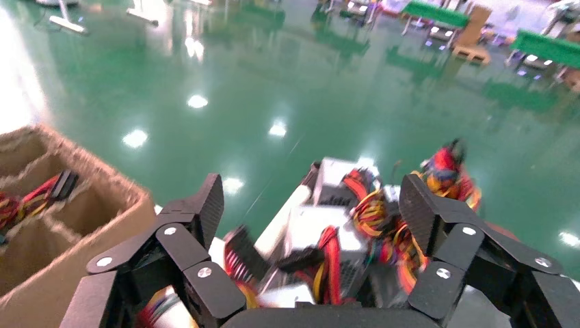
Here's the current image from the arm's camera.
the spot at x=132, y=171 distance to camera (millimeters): 1539
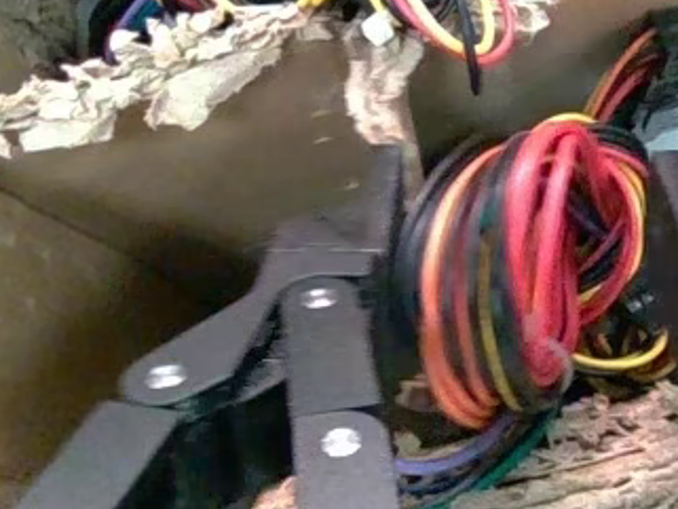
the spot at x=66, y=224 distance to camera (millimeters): 234
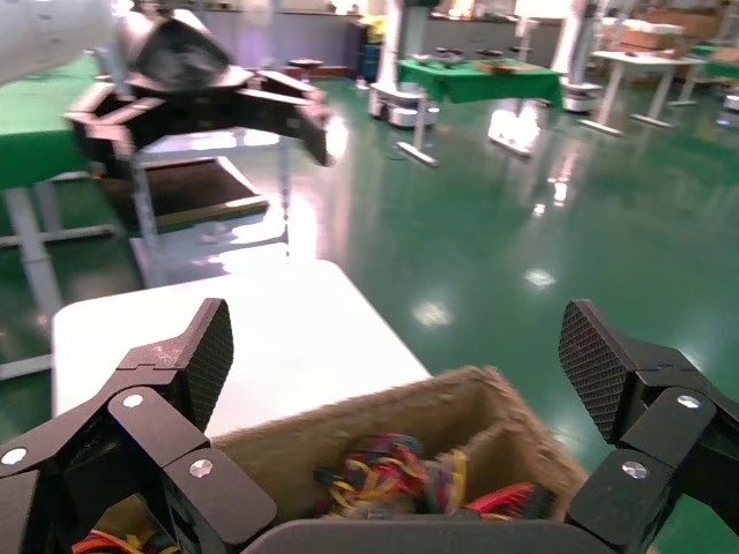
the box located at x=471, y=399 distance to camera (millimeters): 474
